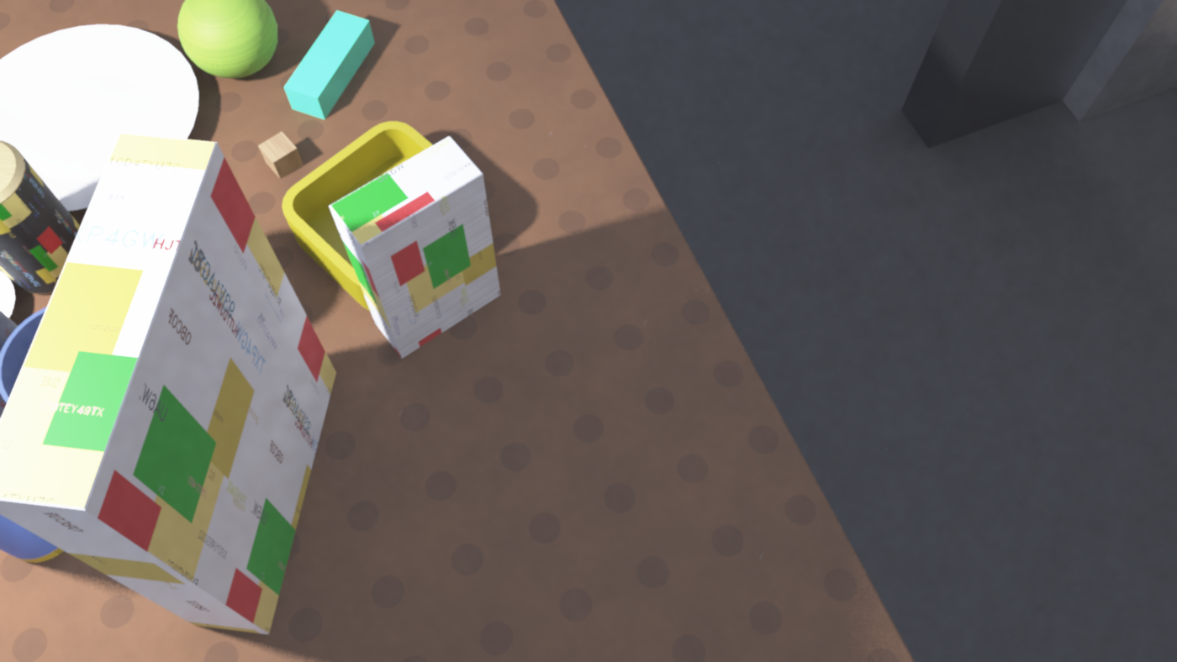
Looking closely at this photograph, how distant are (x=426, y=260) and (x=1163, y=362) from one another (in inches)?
57.62

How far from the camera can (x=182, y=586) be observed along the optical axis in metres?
0.567

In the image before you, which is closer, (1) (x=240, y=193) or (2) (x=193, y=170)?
(2) (x=193, y=170)

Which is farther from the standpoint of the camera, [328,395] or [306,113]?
[306,113]

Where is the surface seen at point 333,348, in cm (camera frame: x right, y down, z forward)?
(-20.0, 1.4, 78.8)

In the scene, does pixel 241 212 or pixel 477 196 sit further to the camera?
pixel 477 196

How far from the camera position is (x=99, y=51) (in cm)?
90.9

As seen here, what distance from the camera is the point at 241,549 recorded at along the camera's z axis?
62.0 centimetres

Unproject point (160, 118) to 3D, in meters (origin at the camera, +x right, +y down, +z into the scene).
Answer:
(-0.375, -0.186, 0.882)

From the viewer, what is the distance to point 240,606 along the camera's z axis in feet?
2.064

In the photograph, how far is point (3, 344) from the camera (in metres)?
0.680

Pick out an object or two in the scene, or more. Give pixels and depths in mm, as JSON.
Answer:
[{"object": "box", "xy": [421, 244], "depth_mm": 680}]

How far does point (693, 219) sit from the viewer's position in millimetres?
1810

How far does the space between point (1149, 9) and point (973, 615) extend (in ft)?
3.401

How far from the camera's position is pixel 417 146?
833 millimetres

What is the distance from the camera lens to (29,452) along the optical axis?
1.457ft

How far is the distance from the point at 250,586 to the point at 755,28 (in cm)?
167.2

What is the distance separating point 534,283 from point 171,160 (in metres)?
0.347
